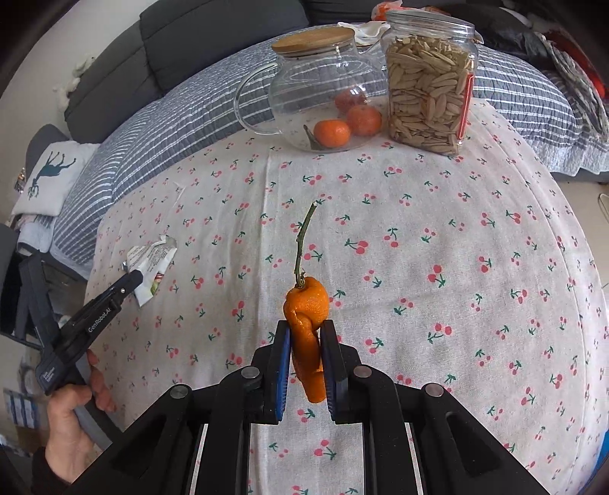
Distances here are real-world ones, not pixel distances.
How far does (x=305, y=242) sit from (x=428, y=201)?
4.49 inches

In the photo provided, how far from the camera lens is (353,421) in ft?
0.210

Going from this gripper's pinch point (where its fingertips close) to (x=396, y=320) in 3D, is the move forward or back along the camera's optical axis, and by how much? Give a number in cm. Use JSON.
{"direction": "forward", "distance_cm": 2.1}

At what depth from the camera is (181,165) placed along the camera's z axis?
12.10 inches

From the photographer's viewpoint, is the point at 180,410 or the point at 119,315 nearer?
the point at 180,410

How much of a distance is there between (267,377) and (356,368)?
0.032 meters

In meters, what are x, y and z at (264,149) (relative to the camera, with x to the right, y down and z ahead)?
(-0.052, -0.147, 0.261)

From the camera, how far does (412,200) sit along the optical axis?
18.4cm

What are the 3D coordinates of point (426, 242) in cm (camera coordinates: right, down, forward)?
(9.4, -2.0, 16.6)

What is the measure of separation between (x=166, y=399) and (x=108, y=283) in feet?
1.129

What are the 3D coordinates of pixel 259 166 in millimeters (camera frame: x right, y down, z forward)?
(-53, -117, 250)

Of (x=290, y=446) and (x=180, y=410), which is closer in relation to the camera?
(x=180, y=410)

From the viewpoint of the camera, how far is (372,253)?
175 millimetres

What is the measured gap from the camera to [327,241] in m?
0.190

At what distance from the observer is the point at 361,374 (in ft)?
0.242

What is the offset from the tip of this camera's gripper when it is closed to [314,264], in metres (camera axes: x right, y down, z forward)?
(0.006, -0.039, 0.055)

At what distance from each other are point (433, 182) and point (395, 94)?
3.86 inches

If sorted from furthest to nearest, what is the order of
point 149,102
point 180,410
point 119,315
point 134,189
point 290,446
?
point 149,102
point 134,189
point 119,315
point 290,446
point 180,410

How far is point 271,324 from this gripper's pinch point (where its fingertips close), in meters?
0.052

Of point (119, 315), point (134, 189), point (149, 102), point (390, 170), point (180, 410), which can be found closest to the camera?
point (180, 410)

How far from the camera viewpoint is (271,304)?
7.11 inches

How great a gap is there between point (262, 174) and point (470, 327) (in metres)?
0.245

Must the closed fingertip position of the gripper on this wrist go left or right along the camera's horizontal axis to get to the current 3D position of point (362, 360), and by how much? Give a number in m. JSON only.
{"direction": "right", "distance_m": 0.037}

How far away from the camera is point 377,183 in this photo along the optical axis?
0.200m

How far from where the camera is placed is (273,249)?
20.0 centimetres

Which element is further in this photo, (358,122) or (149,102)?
(149,102)

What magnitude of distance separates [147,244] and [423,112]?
36.7 cm
